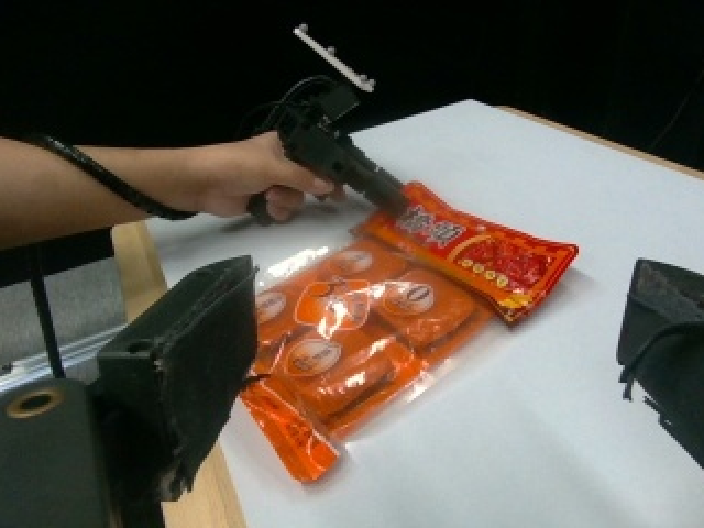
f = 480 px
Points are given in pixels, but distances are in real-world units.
Checking: how far is point column 309, row 377 from point column 650, row 357?
~248 millimeters
How far back from the lens is point column 676, row 232?
~386 millimeters
How far is point column 650, row 181 from where the picture was taken?
~461 millimeters
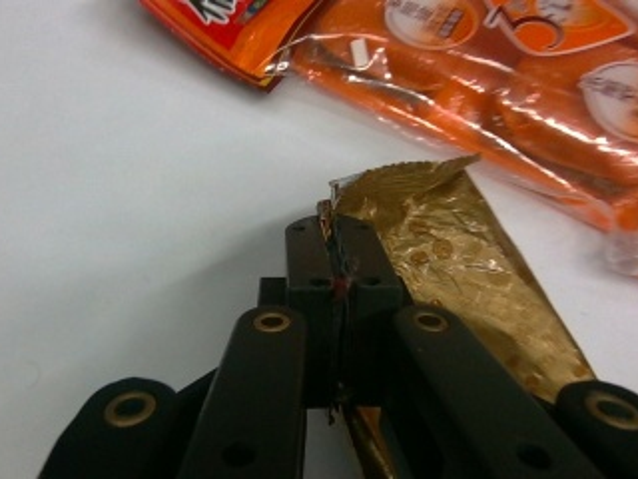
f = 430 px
Checking: how far is point column 196, row 208 from point column 148, row 282?
~31 millimeters
How far back from the lens is point column 72, row 48?
~175 millimeters
How far is point column 148, row 282 from where the picture was taken?
~141 millimeters
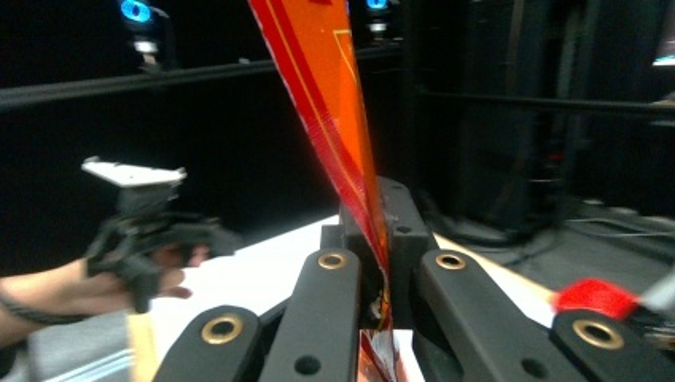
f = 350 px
Checking: how far is point column 23, row 269 from point column 409, row 320?
~1480 millimeters
How far back from the lens is point column 459, row 89?
~1529 millimeters
How far is point column 37, row 148 from where the picture was taken?
~1030 millimeters
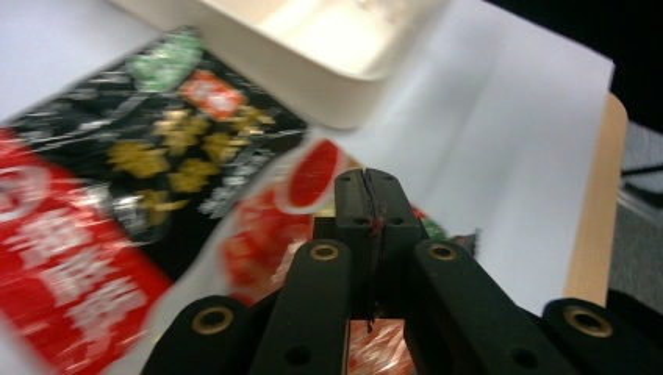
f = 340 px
Checking: how far is point column 498, row 160 from point column 590, row 60?
~161 millimeters
How far back from the lens is point column 241, row 149?
~163 millimeters
How far is point column 498, row 160 from where the picture was taken?
~219 millimeters
